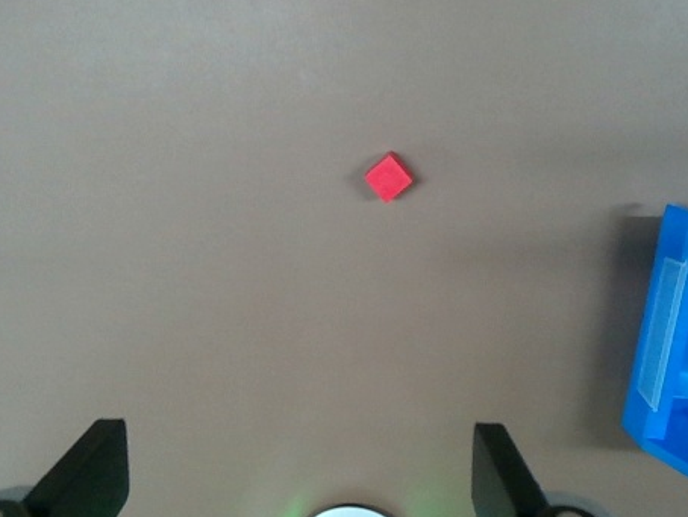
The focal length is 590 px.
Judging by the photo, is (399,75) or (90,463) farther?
(399,75)

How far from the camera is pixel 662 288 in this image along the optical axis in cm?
56.6

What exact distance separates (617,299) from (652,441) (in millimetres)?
142

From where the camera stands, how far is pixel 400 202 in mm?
605

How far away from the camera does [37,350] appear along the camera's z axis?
709 mm

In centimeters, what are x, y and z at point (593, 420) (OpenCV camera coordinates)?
(27.5, 17.9, 65.4)

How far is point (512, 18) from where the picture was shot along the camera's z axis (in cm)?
54.0

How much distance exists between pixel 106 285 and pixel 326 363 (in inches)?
10.51

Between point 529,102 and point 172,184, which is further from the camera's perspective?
point 172,184

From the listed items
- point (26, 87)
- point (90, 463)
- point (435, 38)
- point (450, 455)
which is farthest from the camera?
point (450, 455)

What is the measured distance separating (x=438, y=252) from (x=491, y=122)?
5.61 inches

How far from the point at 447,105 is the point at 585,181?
0.511 ft

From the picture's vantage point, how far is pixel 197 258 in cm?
64.9

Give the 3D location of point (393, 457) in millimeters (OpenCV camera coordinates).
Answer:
(58, 232, 697)

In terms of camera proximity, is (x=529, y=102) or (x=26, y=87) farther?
(x=26, y=87)

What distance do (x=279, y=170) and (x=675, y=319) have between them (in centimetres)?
40.9

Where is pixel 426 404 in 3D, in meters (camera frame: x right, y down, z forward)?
(0.093, 0.164, 0.672)

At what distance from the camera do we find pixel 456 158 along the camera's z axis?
23.06 inches

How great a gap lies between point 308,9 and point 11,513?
1.744ft

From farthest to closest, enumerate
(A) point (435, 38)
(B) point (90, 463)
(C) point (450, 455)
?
(C) point (450, 455)
(A) point (435, 38)
(B) point (90, 463)

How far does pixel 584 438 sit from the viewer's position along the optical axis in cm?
66.2

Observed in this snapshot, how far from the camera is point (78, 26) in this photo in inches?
23.07

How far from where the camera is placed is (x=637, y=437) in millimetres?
600
